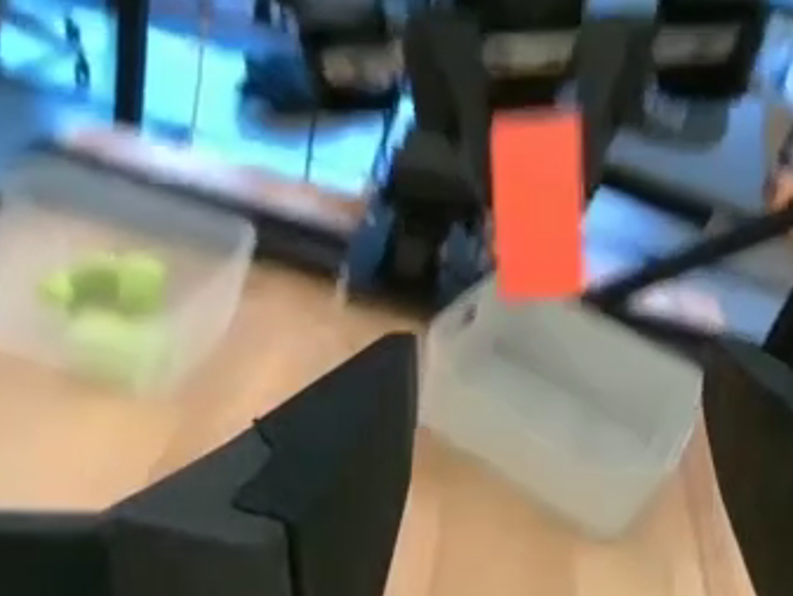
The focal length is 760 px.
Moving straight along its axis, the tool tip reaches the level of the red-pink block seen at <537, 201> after 0.16 m.
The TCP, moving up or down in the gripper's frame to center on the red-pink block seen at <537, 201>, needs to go 0.02 m down.
